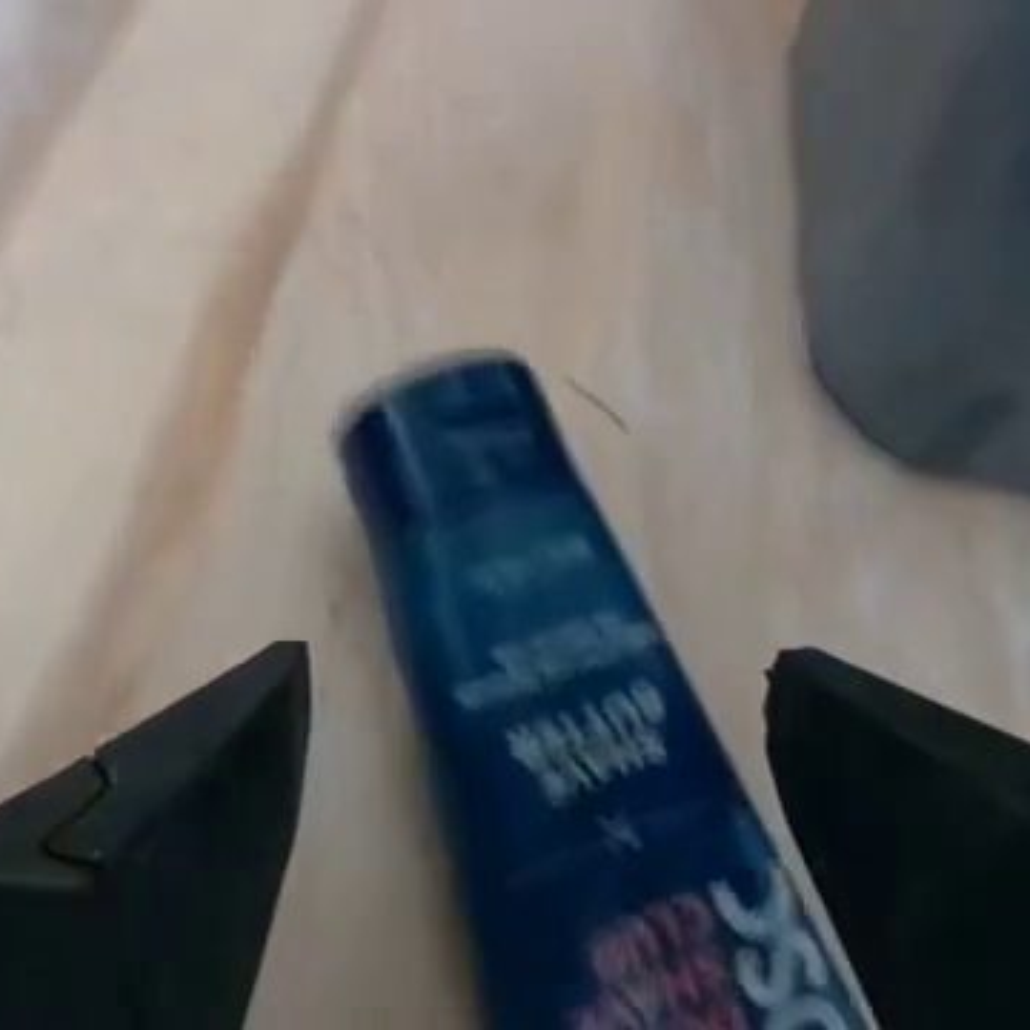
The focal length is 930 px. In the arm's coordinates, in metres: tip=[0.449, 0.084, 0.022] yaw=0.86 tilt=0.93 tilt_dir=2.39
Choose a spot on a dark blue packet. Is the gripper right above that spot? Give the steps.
Dark blue packet: at (530, 702)
Going straight down, the gripper lands at: (533, 675)
Error right in the picture ~ -0.001 m
Error up in the picture ~ -0.005 m
Picture right, in the arm's axes = (cos(yaw), sin(yaw)) = (cos(0.86), sin(0.86)) = (0.652, 0.758)
Picture up, in the arm's axes = (-sin(yaw), cos(yaw)) = (-0.758, 0.652)
Move = error right * picture right + error up * picture up = -0.001 * (0.652, 0.758) + (-0.005) * (-0.758, 0.652) = (0.003, -0.004) m
New position = tip + move = (0.449, 0.084) + (0.003, -0.004) = (0.452, 0.080) m
Distance to move = sqrt(0.003**2 + (-0.004)**2) = 0.005 m
Lined up (within 0.02 m)? 0.005 < 0.02, so yes
